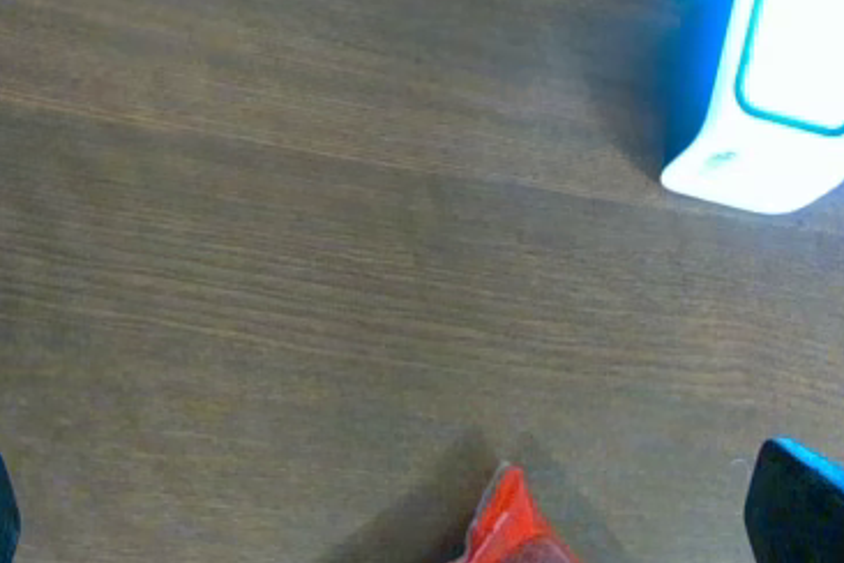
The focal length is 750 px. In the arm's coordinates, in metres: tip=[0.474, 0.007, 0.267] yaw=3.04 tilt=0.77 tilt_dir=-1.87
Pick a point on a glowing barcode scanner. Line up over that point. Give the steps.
Glowing barcode scanner: at (771, 151)
Going straight down, the gripper lands at: (274, 463)
Gap right in the picture ≈ 0.242 m
Gap up in the picture ≈ 0.156 m
Picture right, in the arm's axes = (cos(yaw), sin(yaw)) = (cos(3.04), sin(3.04)) = (-0.995, 0.101)
Picture up, in the arm's axes = (-sin(yaw), cos(yaw)) = (-0.101, -0.995)
Move = gap right × picture right + gap up × picture up = 0.242 × (-0.995, 0.101) + 0.156 × (-0.101, -0.995) = (-0.257, -0.131) m
Target = tip + move = (0.474, 0.007) + (-0.257, -0.131) = (0.217, -0.124) m
Distance to move = √((-0.257)² + (-0.131)²) = 0.288 m
Lined up before the move (within 0.02 m)? 0.288 ≥ 0.02, so no
